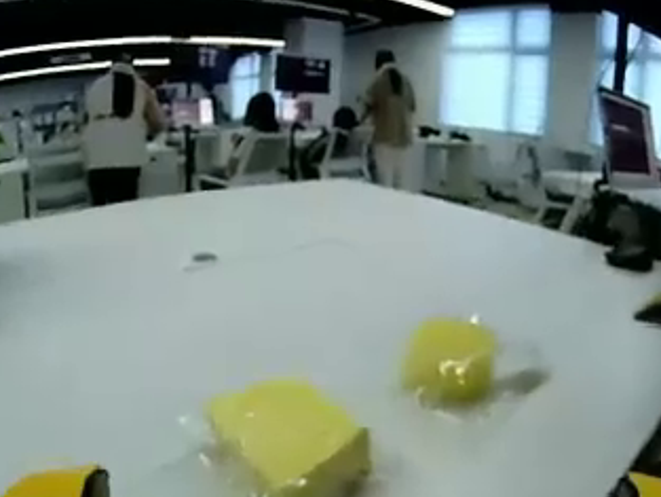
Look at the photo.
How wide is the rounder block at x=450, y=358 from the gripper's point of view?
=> 6.9 cm
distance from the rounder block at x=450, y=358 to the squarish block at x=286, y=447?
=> 15.2 cm
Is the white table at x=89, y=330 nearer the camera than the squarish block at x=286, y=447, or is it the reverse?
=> the squarish block
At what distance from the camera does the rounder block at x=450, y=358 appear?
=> 33.3 cm
